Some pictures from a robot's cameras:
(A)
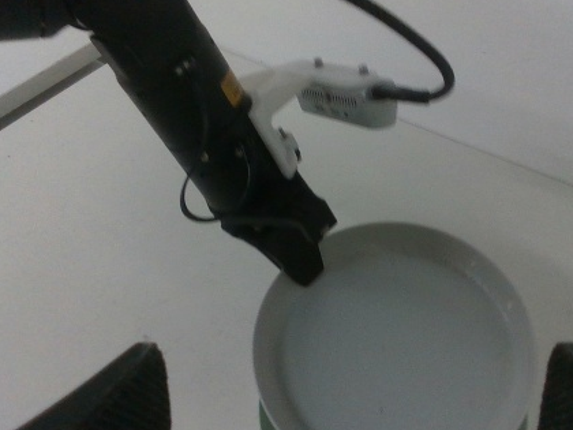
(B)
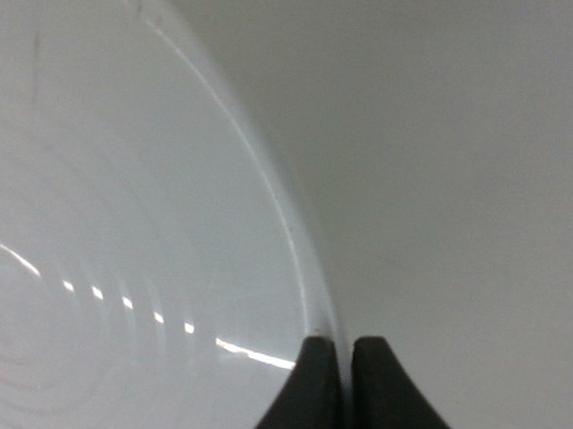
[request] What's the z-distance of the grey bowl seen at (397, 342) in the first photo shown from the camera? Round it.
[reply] 40 centimetres
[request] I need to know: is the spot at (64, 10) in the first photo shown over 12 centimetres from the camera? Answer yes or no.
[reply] yes
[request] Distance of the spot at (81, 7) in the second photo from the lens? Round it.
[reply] 12 centimetres
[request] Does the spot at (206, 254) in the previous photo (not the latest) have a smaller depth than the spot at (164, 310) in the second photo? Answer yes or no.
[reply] no
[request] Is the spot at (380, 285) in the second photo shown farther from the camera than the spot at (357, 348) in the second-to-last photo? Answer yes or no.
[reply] no
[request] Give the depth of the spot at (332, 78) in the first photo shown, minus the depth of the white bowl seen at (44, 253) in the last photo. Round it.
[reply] 21 centimetres
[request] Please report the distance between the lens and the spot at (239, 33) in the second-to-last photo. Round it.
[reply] 75 centimetres
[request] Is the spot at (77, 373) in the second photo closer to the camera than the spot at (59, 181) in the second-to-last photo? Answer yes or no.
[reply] yes
